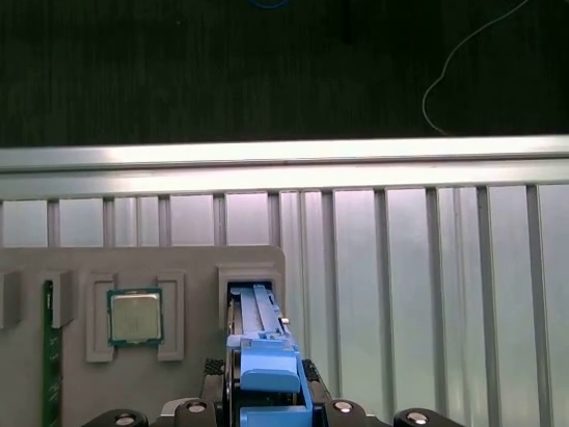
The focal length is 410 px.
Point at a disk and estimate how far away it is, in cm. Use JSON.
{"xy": [266, 380], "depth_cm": 12.2}
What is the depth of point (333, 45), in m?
1.144
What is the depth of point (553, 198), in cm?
31.1
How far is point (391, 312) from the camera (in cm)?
30.0
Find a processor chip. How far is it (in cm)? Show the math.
Location: (133, 315)
Edge pixels: (134, 289), (136, 345)
Size in the image = √((136 - 134)² + (345 - 289)²) = 56 px
True size ≈ 3.7 cm
Distance = focal length · true size / size in the image = 410 · 3.7 / 56 = 27.1 cm
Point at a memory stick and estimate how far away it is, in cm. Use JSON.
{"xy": [47, 359], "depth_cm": 26.0}
